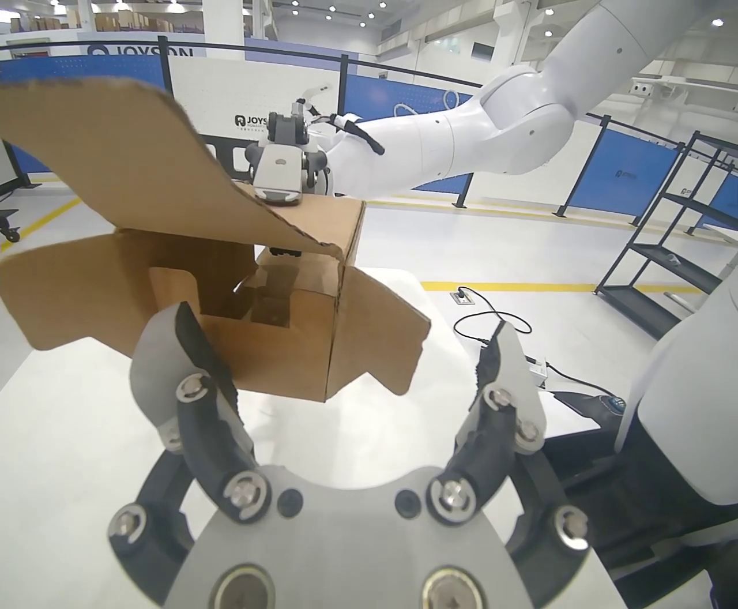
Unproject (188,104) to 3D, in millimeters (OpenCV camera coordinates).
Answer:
(-1402, -1754, 2245)

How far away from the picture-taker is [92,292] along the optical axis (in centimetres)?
8.6

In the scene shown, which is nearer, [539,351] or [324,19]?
[539,351]

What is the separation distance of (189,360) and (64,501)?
0.27m

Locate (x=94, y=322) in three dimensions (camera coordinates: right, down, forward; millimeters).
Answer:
(-88, 4, 90)

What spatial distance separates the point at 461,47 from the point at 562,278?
458.7cm

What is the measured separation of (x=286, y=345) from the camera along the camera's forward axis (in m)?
0.12

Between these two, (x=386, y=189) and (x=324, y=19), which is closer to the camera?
(x=386, y=189)

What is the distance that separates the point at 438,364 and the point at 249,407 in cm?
26.9

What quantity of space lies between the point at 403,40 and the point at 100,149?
660.1 centimetres

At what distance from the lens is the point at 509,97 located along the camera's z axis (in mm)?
319

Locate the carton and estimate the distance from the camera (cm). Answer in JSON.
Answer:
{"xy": [289, 370], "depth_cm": 12.2}

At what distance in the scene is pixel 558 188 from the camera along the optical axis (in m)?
3.31

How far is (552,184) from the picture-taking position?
3.28 meters

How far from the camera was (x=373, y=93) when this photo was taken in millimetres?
2465

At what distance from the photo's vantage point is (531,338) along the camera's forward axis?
147.7 centimetres

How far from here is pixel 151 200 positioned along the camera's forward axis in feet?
0.21

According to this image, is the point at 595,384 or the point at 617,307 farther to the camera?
the point at 617,307
